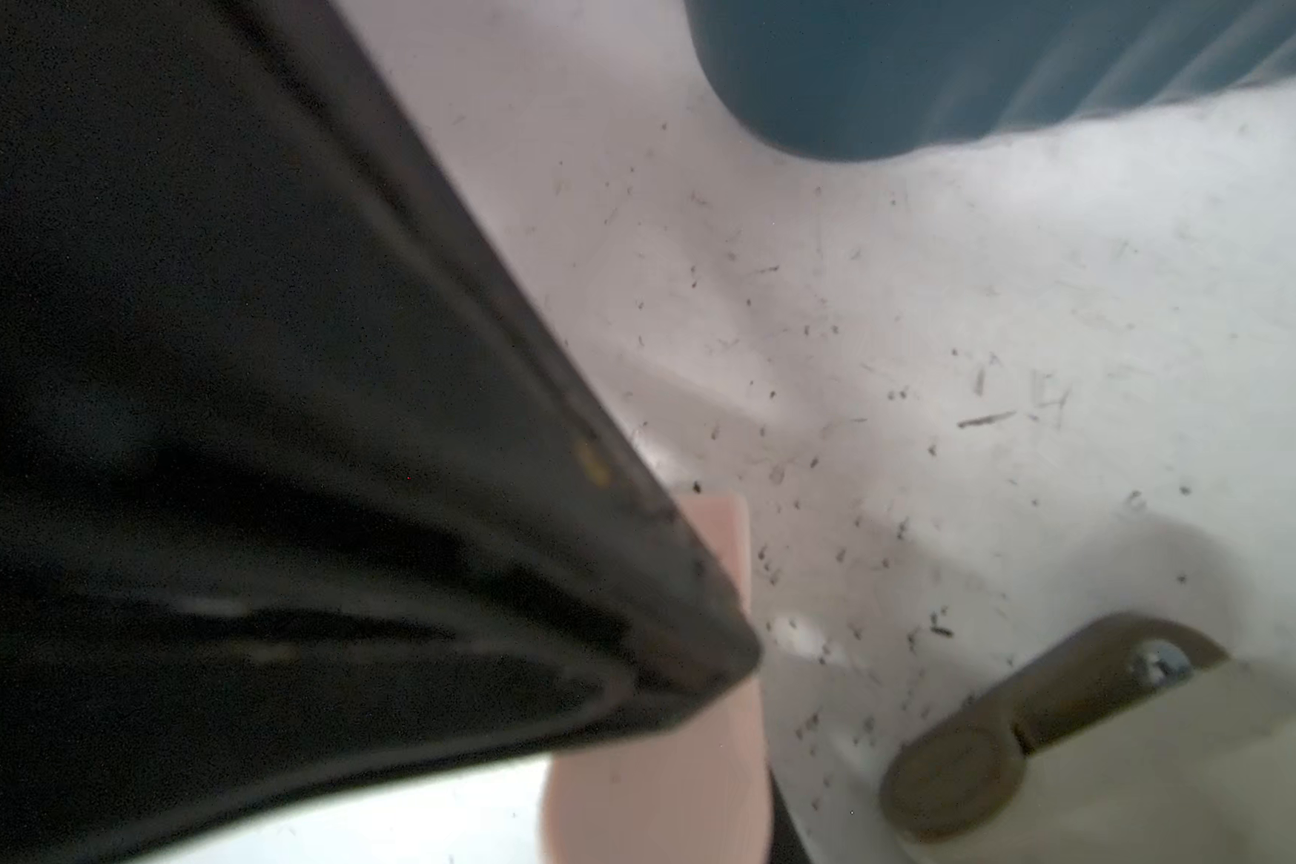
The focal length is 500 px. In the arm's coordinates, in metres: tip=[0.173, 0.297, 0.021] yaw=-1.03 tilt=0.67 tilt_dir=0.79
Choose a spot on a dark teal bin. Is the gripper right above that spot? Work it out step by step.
Dark teal bin: pixel (846, 78)
Going straight down, the gripper lands at: (685, 699)
Error right in the picture ≈ 0.034 m
Error up in the picture ≈ 0.108 m
Picture right, in the arm's axes = (cos(yaw), sin(yaw)) = (cos(-1.03), sin(-1.03)) = (0.515, -0.857)
Picture up, in the arm's axes = (-sin(yaw), cos(yaw)) = (0.857, 0.515)
Move = error right × picture right + error up × picture up = 0.034 × (0.515, -0.857) + 0.108 × (0.857, 0.515) = (0.110, 0.026) m
New position = tip + move = (0.173, 0.297) + (0.110, 0.026) = (0.283, 0.323) m
Distance to move = √(0.110² + 0.026²) = 0.113 m
Lined up (within 0.02 m)? 0.113 ≥ 0.02, so no
